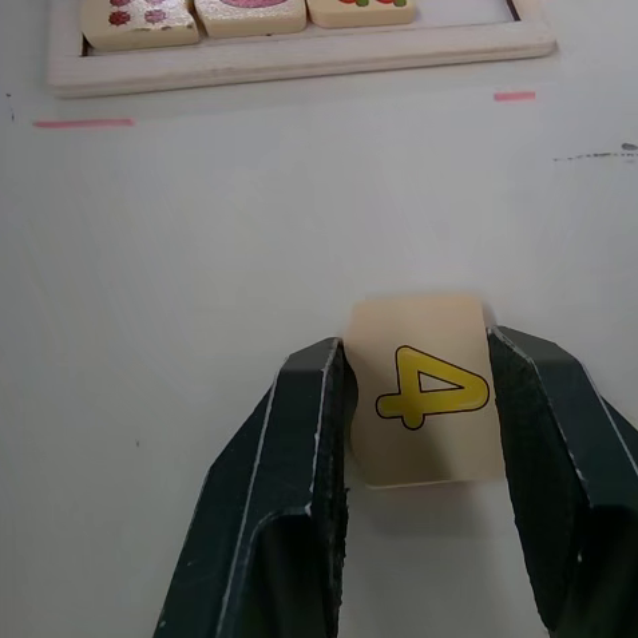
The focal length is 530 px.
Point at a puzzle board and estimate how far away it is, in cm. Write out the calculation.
Location: (450, 32)
Endpoints: (50, 48), (553, 48)
Apparent size = 553 - 50 = 503 px
True size ≈ 12.9 cm
Depth = focal length * true size / apparent size = 530 * 12.9 / 503 = 13.6 cm
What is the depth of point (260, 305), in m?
0.108
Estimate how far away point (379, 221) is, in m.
0.118
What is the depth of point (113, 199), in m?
0.116
